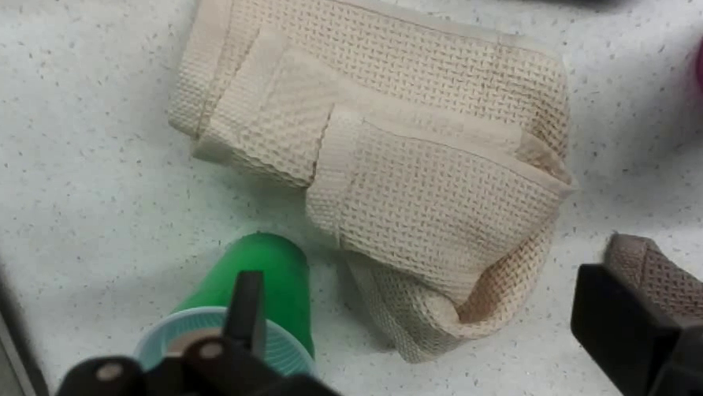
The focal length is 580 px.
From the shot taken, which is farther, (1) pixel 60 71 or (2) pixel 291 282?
(1) pixel 60 71

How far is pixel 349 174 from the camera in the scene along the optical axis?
0.291 meters

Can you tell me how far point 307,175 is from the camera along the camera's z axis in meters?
0.295

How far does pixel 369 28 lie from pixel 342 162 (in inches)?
3.08

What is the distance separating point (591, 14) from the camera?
31.4cm

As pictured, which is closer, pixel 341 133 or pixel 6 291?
pixel 341 133

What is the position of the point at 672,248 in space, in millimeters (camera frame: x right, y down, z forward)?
(190, 30, 356)

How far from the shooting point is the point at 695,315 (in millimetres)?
355

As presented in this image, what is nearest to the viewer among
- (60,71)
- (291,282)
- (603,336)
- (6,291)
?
(603,336)

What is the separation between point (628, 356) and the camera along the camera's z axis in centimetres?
13.5

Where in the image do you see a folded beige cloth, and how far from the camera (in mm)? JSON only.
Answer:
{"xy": [370, 105], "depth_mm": 313}

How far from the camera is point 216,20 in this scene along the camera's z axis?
0.303m

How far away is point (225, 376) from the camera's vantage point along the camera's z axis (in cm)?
10.4

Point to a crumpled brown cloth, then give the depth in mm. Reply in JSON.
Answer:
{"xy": [693, 288], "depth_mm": 349}

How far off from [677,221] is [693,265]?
3.2 cm

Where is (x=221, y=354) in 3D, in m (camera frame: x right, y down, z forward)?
(-0.026, 0.031, 0.111)

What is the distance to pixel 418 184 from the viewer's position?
0.295 m

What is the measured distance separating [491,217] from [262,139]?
12.5 centimetres

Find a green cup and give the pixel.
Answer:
(268, 274)

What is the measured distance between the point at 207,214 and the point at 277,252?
6.4 cm
